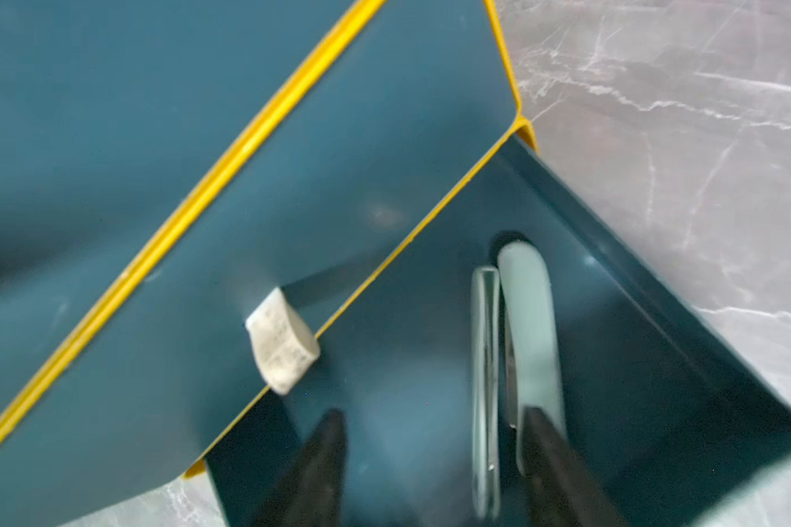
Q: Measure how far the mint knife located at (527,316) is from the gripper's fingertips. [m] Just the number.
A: 0.093
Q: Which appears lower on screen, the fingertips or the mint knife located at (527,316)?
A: the fingertips
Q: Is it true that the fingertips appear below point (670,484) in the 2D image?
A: no
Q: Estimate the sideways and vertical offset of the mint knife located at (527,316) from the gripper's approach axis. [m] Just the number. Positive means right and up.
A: [0.041, -0.034]
